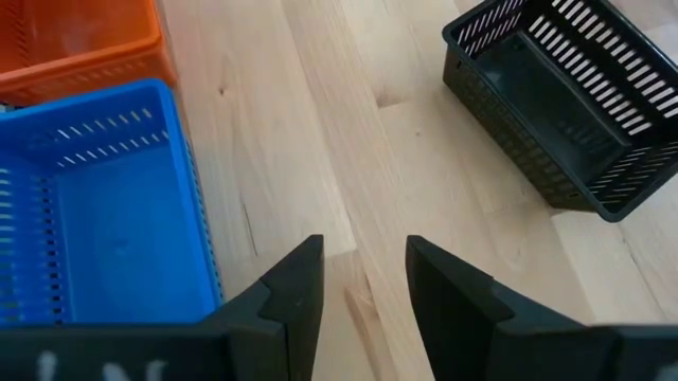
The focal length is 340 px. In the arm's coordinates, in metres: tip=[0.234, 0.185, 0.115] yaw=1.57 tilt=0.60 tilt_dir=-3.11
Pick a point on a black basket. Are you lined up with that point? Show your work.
Black basket: pixel (561, 95)
Going straight down, the gripper lands at: (356, 264)
Offset right in the picture ~ 0.166 m
Offset up in the picture ~ 0.134 m
Picture right, in the arm's axes = (cos(yaw), sin(yaw)) = (cos(1.57), sin(1.57)) = (0.001, 1.000)
Picture up, in the arm's axes = (-sin(yaw), cos(yaw)) = (-1.000, 0.001)
Move = offset right * picture right + offset up * picture up = 0.166 * (0.001, 1.000) + 0.134 * (-1.000, 0.001) = (-0.134, 0.166) m
New position = tip + move = (0.234, 0.185) + (-0.134, 0.166) = (0.100, 0.351) m
Distance to move = sqrt((-0.134)**2 + 0.166**2) = 0.213 m
Lined up (within 0.02 m)? 0.213 >= 0.02, so no
